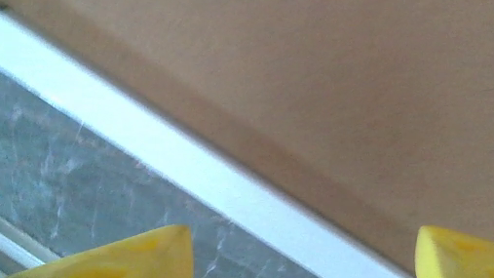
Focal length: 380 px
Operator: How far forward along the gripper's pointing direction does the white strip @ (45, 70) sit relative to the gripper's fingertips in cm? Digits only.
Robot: 6.9
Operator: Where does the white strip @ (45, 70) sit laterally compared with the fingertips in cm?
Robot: 10.1 left
